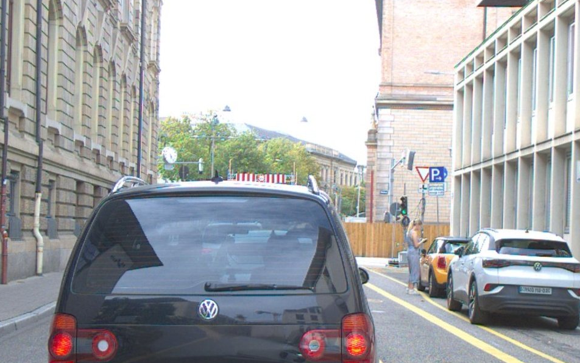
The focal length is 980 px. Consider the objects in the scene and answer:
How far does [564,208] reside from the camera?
29.3m

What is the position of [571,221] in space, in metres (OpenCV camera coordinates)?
(7.84, 1.06, 27.45)

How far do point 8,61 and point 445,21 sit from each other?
44683 mm

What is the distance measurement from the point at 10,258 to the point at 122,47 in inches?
798

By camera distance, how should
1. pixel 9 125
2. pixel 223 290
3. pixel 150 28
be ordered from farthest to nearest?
pixel 150 28, pixel 9 125, pixel 223 290

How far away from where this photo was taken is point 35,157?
25.1 m

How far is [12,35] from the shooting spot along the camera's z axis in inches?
968

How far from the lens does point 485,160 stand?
38.7m

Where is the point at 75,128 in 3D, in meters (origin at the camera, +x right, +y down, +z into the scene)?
(-7.18, -1.69, 32.95)

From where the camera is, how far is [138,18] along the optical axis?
1831 inches

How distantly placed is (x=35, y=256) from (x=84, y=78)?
9667 millimetres

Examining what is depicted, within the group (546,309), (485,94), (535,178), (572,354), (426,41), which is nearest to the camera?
(572,354)

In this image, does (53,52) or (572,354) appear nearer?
(572,354)

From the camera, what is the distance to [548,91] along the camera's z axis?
31.4 m

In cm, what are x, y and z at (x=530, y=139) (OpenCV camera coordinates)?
(809, -134, 3331)

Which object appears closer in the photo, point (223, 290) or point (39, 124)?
point (223, 290)

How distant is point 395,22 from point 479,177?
2616 cm

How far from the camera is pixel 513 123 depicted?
3534 cm

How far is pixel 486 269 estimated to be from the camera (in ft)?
54.6

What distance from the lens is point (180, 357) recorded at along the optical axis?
15.3 feet

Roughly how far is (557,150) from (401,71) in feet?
119

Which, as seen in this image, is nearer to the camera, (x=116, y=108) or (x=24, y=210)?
(x=24, y=210)

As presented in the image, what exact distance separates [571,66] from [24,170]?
52.4 feet
